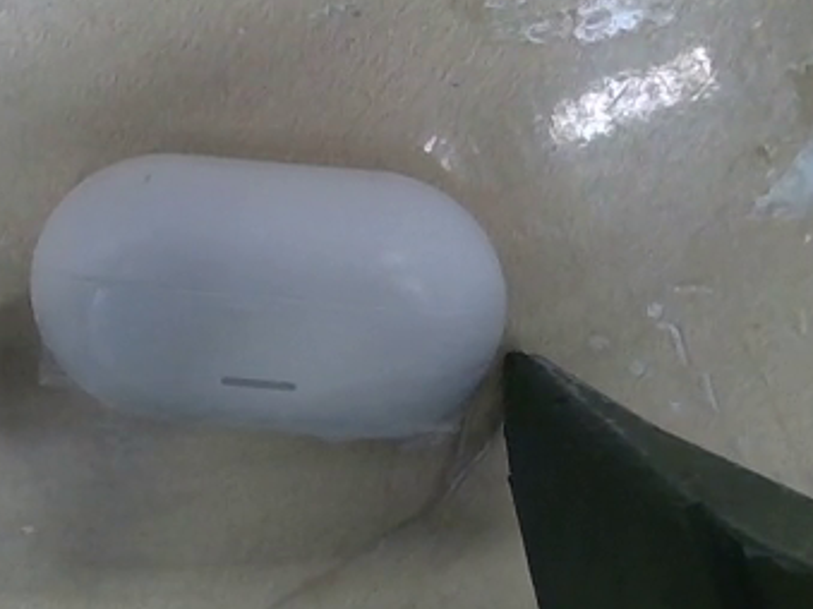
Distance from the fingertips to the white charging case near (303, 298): 2.7 cm.
